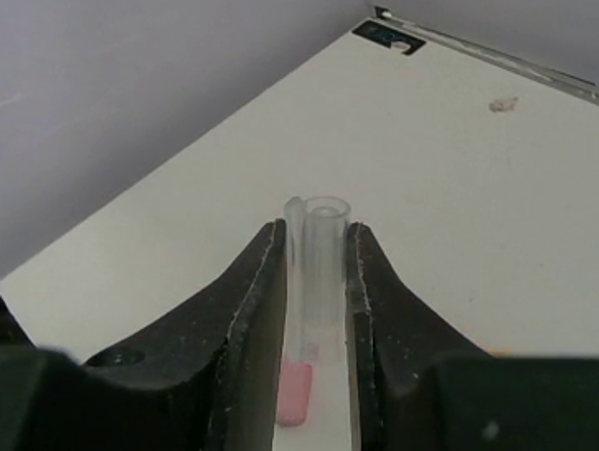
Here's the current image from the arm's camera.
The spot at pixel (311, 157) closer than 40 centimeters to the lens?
No
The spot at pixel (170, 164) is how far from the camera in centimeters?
75.9 centimeters
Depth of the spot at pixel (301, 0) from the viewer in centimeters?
82.4 centimeters
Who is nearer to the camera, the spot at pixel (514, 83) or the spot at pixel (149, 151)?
The spot at pixel (514, 83)
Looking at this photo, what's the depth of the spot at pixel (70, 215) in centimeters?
78.1 centimeters
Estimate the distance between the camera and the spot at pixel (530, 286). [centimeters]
52.1 centimeters
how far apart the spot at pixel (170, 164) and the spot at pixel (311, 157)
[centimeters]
17.2 centimeters
